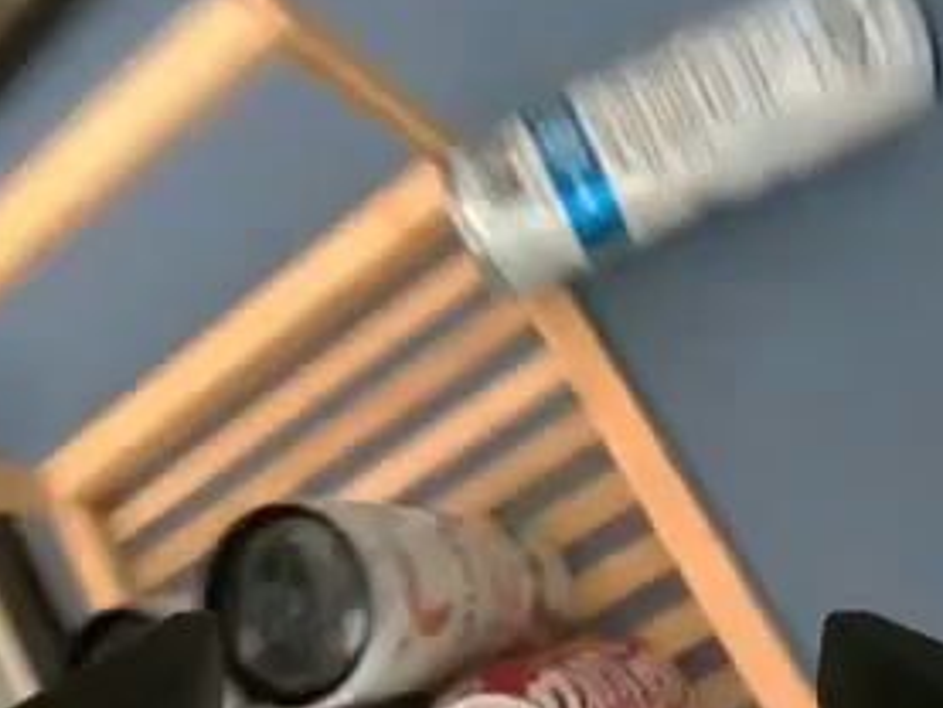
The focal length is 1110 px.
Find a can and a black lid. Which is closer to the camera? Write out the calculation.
Can: pixel (784, 83), depth ≈ 33.6 cm
Black lid: pixel (284, 580), depth ≈ 28.7 cm
Comparison: 28.7 < 33.6
Closer: black lid
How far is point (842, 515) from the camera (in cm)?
37.4
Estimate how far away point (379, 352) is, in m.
0.45
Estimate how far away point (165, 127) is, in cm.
30.6
